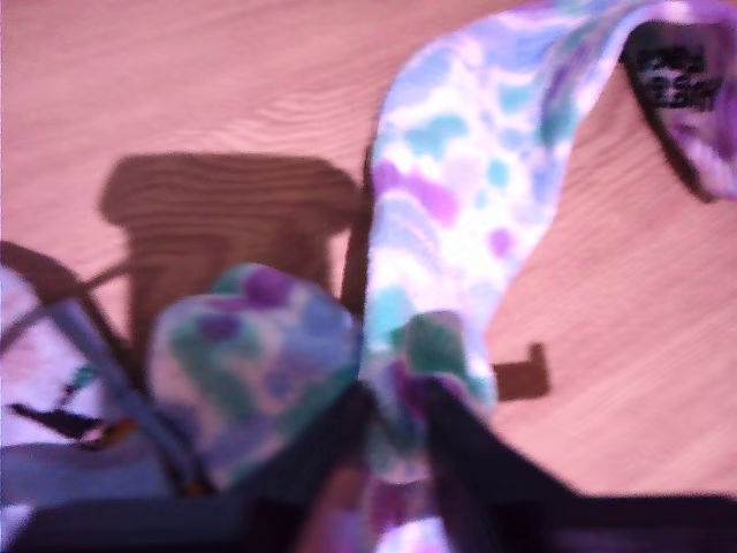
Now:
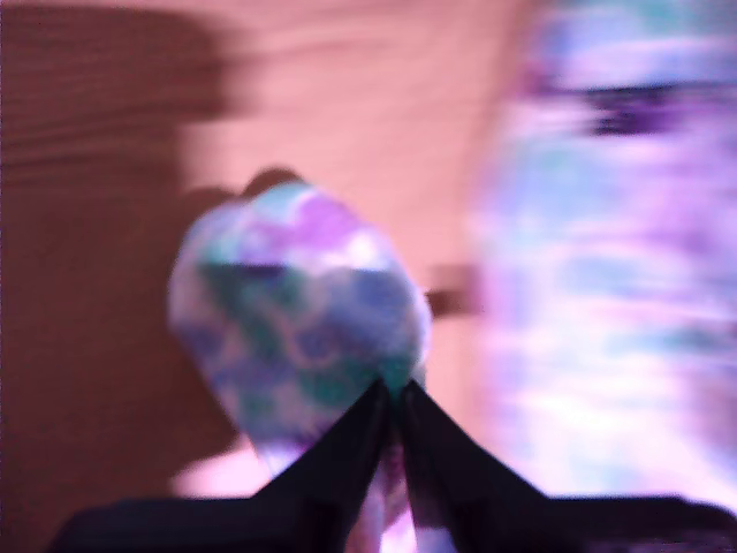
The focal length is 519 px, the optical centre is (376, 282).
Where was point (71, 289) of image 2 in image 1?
hidden
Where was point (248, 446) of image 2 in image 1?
hidden
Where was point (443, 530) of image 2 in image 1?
on the gripper
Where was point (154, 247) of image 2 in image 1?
hidden
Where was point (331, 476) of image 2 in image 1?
on the gripper
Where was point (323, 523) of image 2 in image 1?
on the gripper
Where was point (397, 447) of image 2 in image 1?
on the gripper
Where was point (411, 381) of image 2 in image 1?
on the gripper
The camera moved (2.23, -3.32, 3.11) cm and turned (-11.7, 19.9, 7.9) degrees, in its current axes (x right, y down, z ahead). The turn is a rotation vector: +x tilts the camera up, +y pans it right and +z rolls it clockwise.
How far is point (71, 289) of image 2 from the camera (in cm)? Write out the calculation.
In image 1: hidden, so can't triangulate
Depth by eye ~ 15.1 cm
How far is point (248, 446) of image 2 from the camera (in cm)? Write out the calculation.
In image 1: hidden, so can't triangulate
Depth by eye ~ 17.5 cm
